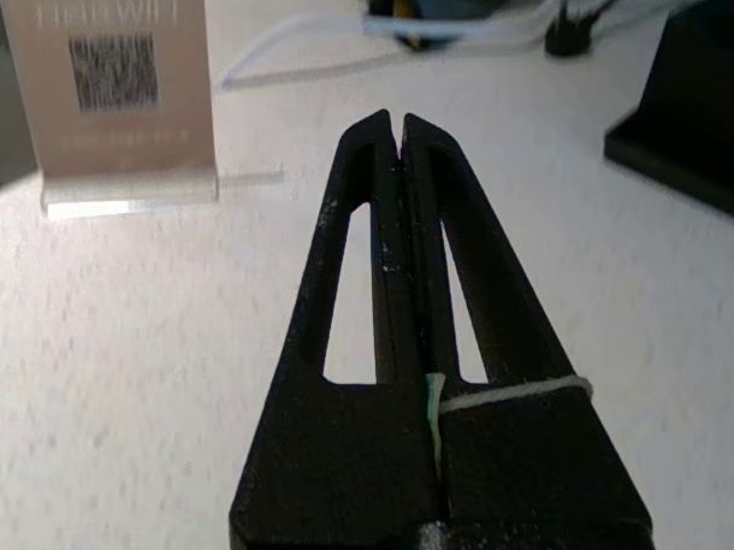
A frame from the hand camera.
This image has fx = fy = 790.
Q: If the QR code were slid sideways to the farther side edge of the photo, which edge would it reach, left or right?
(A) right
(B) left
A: A
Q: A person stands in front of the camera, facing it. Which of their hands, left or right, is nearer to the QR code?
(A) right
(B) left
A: A
